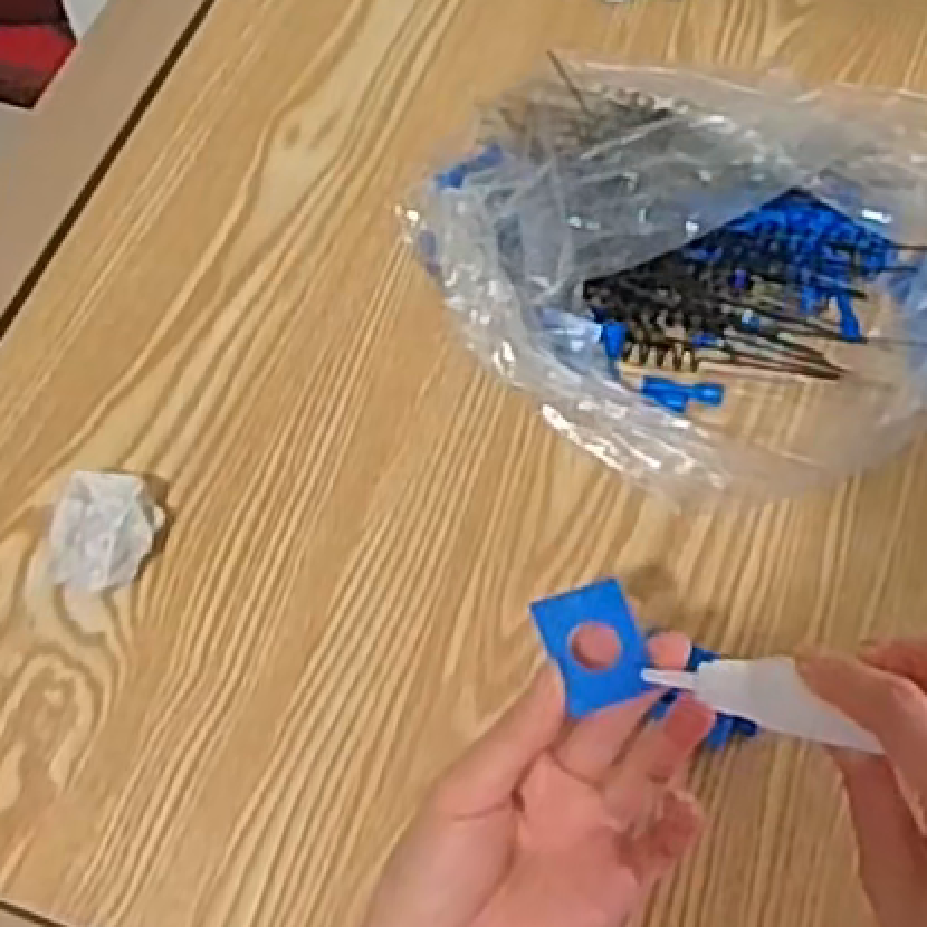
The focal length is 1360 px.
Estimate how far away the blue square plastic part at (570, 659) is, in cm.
45.2
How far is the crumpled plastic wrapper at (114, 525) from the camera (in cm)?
57.7
